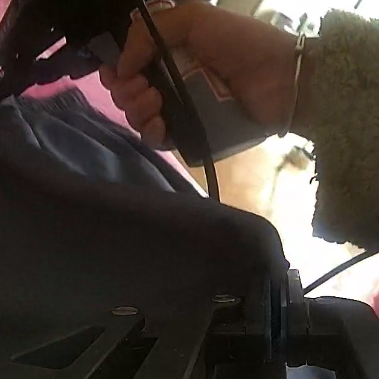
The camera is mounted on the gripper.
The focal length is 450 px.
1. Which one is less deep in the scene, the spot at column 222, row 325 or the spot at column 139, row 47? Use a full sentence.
In this photo, of the spot at column 222, row 325 and the spot at column 139, row 47, the one closer to the camera is the spot at column 222, row 325.
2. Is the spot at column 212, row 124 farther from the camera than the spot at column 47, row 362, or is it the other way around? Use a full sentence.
Seen from the camera, of the spot at column 212, row 124 and the spot at column 47, row 362 the further one is the spot at column 212, row 124.
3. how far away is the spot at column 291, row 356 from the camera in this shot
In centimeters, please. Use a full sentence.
The camera is separated from the spot at column 291, row 356 by 9.8 cm.
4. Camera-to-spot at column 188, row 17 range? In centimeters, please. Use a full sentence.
Measured from the camera, the spot at column 188, row 17 is 22.4 cm away.
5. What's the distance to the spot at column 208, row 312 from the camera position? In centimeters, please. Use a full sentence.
The estimated depth of the spot at column 208, row 312 from the camera is 9.7 cm.
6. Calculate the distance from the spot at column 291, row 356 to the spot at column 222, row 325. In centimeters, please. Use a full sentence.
The estimated distance from the spot at column 222, row 325 to the spot at column 291, row 356 is 1.8 cm.
